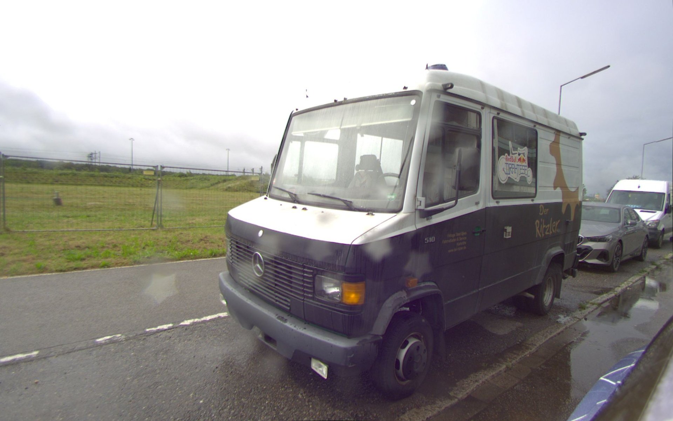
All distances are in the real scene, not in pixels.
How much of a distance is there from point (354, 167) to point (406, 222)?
2.38m

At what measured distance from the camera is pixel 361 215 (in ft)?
8.52

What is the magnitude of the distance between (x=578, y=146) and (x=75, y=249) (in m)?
8.89

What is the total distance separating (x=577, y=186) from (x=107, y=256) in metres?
7.92

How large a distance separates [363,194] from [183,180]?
30.7 ft

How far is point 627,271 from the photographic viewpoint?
784cm

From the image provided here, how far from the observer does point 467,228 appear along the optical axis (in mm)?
3032

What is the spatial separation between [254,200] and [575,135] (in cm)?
464

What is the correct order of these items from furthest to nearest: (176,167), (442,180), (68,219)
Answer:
(68,219) → (176,167) → (442,180)

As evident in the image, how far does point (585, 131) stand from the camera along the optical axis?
17.1 feet

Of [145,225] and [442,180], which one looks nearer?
[442,180]

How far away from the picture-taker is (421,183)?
2.62 metres

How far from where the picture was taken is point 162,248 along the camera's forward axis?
696cm

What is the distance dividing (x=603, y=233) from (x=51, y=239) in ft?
40.3

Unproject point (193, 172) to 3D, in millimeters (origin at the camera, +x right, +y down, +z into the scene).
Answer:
(-4378, -1041, 10979)

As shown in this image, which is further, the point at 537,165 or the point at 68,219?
the point at 68,219

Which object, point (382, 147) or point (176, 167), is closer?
point (382, 147)

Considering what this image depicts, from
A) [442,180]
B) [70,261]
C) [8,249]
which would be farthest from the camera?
[8,249]

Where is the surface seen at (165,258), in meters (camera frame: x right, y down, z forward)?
(-3.07, 0.92, 6.41)

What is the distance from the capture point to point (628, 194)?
52.8 feet

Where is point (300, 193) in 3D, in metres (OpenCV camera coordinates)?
(-0.32, -0.12, 3.47)

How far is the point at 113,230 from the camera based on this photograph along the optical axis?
981 centimetres

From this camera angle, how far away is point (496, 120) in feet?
10.8
